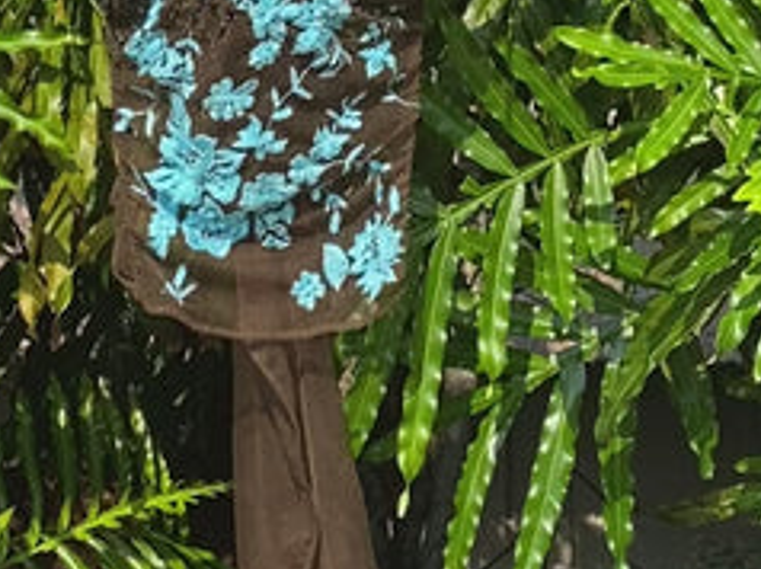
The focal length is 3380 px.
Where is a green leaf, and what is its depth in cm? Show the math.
Position in the image: (430, 346)
Opposite edges: (410, 477), (449, 212)
Span in pixels = √((449 - 410)² + (477 - 212)²) = 268 px
Physical span ≈ 16.3 cm
Depth = focal length · physical span / span in pixels = 3380 · 16.3 / 268 = 205.6 cm
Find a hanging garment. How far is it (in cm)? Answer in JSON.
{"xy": [279, 190], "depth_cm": 188.7}
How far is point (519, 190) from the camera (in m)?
2.077
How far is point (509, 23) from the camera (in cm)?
219.5
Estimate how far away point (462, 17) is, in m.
2.215
